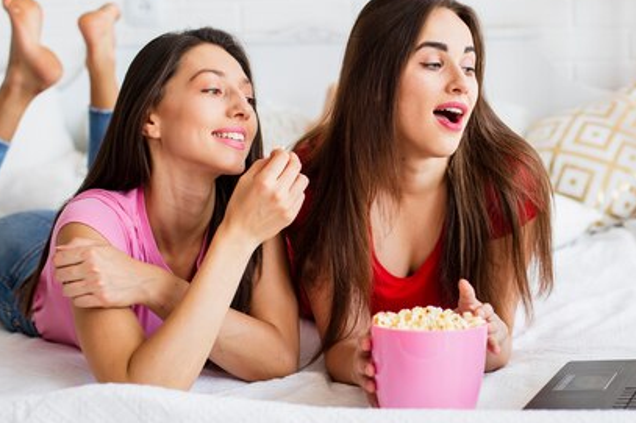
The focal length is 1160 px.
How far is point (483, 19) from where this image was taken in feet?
9.40

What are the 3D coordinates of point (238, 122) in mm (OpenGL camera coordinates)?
(-99, 111, -1444)

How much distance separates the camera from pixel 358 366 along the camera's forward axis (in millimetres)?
1222

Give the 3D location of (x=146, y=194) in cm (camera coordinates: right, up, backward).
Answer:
(-22, 2, -152)

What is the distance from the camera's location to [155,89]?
147 centimetres

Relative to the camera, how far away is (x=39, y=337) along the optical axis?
1744 mm

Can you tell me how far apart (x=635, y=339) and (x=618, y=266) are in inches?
21.4

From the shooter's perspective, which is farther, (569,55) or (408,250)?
(569,55)

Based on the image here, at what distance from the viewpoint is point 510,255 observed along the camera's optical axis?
1.54 meters

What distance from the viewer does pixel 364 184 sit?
1509 millimetres

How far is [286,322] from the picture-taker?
1482 mm

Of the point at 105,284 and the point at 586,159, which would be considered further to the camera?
the point at 586,159

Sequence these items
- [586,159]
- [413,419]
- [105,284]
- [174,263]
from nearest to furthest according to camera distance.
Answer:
[413,419]
[105,284]
[174,263]
[586,159]

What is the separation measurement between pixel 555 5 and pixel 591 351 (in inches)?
60.8

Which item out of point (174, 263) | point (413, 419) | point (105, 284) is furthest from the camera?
point (174, 263)

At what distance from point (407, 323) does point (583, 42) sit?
1875 millimetres

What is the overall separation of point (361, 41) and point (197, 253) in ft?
1.15

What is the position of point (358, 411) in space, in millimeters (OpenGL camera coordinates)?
(35, -171, -985)

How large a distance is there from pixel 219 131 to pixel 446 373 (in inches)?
18.7

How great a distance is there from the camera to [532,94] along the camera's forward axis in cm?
284

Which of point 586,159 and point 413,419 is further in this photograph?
point 586,159

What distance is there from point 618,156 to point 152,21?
119 cm

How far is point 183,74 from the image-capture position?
147 cm
